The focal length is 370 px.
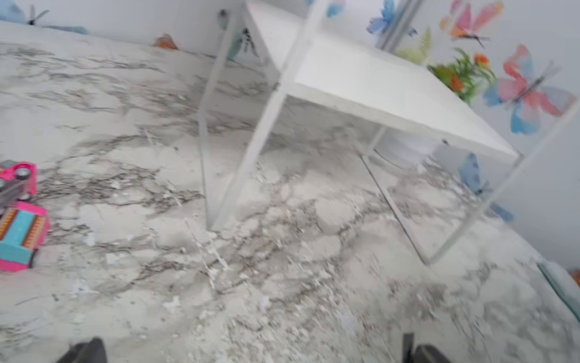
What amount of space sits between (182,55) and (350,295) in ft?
1.41

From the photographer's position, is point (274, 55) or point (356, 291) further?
point (356, 291)

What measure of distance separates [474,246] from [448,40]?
415mm

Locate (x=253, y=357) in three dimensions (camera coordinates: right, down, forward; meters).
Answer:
(-0.029, 0.122, 0.292)

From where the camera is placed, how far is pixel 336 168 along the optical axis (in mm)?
558

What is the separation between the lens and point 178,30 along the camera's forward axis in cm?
59.0

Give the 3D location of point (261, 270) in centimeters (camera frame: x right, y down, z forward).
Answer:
(-2.9, 7.6, 35.4)

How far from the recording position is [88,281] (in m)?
0.27

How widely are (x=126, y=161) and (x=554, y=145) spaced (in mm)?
712

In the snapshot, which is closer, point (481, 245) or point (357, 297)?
point (357, 297)

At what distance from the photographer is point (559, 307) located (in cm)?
57.3

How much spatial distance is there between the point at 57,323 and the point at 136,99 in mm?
282

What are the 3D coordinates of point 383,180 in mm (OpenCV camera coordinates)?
(142, -4, 601)

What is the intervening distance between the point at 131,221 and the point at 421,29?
74.2 centimetres

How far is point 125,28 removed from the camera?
1.763 ft

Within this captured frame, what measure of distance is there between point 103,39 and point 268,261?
1.295 ft

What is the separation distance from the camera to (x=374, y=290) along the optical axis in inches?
16.18

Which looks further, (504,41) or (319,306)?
(504,41)

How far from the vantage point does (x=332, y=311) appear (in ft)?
1.19

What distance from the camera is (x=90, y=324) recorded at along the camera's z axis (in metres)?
0.25

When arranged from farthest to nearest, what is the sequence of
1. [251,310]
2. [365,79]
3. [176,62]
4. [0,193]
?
[176,62], [365,79], [251,310], [0,193]

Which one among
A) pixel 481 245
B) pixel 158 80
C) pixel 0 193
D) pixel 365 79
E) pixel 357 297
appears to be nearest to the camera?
pixel 0 193

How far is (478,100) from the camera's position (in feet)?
2.52
